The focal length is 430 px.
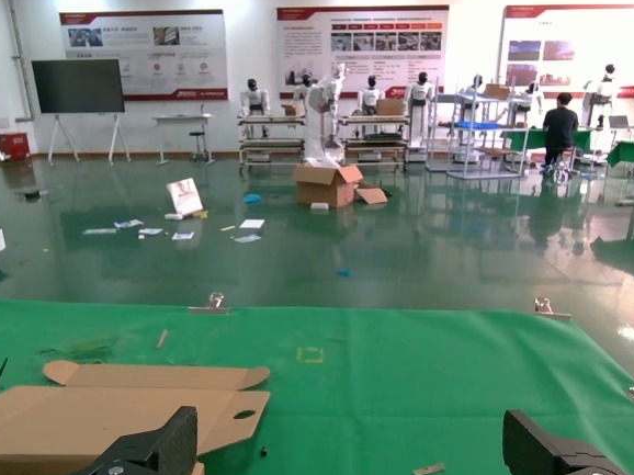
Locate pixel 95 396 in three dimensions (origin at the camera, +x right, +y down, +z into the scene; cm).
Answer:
(-27.1, 19.5, 52.9)

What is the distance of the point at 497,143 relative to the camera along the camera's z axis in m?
6.51

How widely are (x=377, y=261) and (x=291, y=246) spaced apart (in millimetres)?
721

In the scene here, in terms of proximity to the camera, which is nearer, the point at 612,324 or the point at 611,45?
the point at 612,324

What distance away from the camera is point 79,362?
24.41 inches

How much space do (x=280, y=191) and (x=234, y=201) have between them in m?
0.70

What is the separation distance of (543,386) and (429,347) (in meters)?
0.16

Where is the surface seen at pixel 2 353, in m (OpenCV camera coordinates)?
(-0.467, 0.173, 0.641)

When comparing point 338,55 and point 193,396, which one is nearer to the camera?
point 193,396

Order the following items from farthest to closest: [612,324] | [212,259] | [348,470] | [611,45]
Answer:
[611,45]
[212,259]
[612,324]
[348,470]

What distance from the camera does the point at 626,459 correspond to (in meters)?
0.44

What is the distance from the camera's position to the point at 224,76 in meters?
7.09

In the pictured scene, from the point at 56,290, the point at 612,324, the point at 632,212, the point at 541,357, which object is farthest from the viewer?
the point at 632,212

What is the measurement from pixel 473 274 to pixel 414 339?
2.48 metres

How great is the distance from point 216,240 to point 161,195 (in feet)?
5.79

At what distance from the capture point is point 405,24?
677.4 cm

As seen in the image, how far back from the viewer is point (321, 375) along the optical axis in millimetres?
584

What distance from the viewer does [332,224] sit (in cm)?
403.2

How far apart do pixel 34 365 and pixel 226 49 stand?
7216mm

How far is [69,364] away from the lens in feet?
1.98

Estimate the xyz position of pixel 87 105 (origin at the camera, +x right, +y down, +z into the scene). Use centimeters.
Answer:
(-371.3, -213.0, 694.6)

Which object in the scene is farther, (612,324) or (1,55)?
(1,55)

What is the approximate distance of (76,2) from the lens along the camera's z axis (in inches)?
263.91
